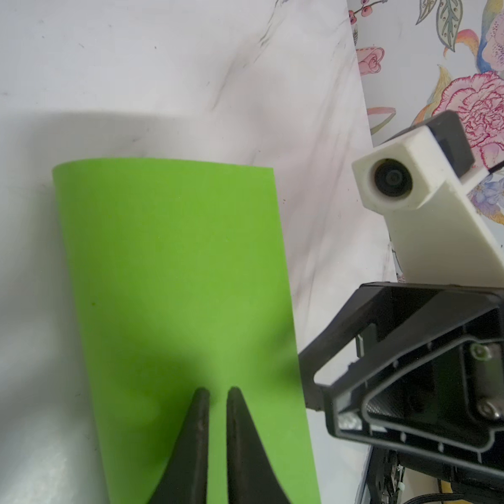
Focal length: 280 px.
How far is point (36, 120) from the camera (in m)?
0.104
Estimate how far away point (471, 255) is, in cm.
13.7
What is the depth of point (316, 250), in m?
0.290
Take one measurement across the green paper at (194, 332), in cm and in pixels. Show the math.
True size ≈ 8.2 cm
Opposite edges: (84, 348), (292, 318)
Size in pixels = √((292 − 84)² + (348 − 318)²) = 210 px
